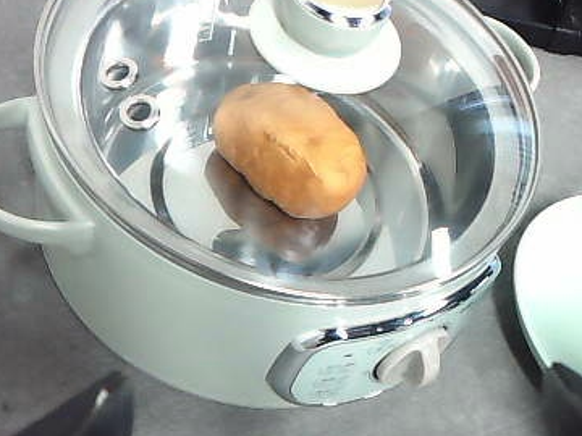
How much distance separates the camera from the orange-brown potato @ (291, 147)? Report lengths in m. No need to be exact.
0.38m

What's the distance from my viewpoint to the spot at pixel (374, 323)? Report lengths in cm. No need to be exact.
31cm

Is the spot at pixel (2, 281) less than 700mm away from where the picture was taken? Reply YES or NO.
YES

